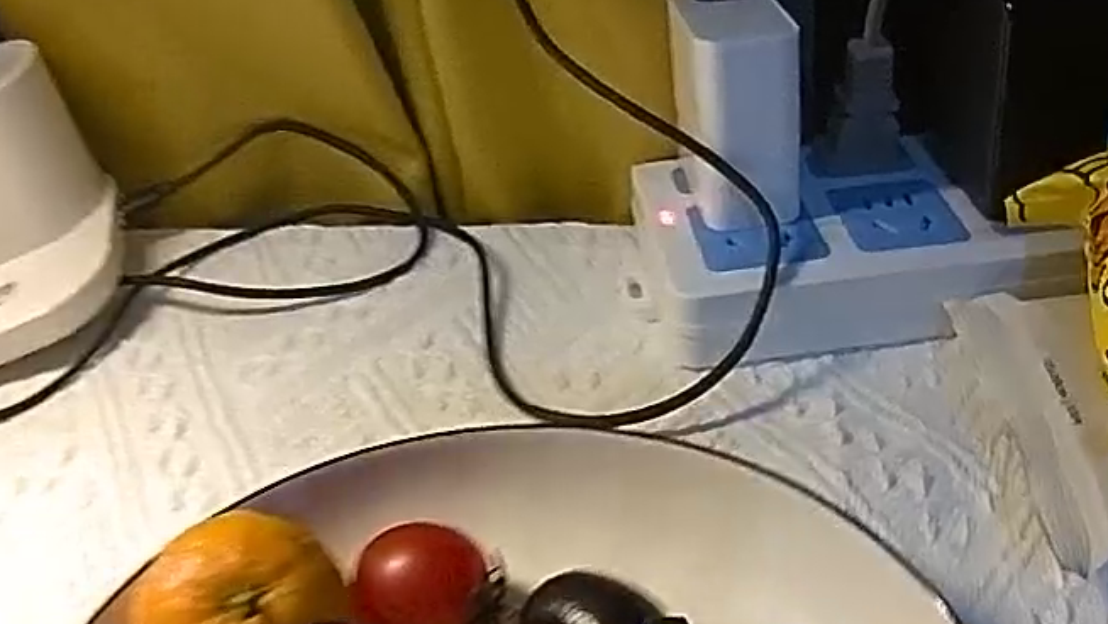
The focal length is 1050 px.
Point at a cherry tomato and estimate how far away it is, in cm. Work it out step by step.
Pixel: (421, 585)
Edges: (352, 573), (500, 603)
Apparent span = sqrt((500 - 352)**2 + (603 - 573)**2) = 151 px
Real span ~ 2.9 cm
Distance from the camera = focal length * real span / apparent span = 1050 * 2.9 / 151 = 20.2 cm
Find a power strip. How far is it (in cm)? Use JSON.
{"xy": [881, 250], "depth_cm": 26.5}
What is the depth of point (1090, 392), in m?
0.219
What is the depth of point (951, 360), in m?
0.262
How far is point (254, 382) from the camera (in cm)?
29.7
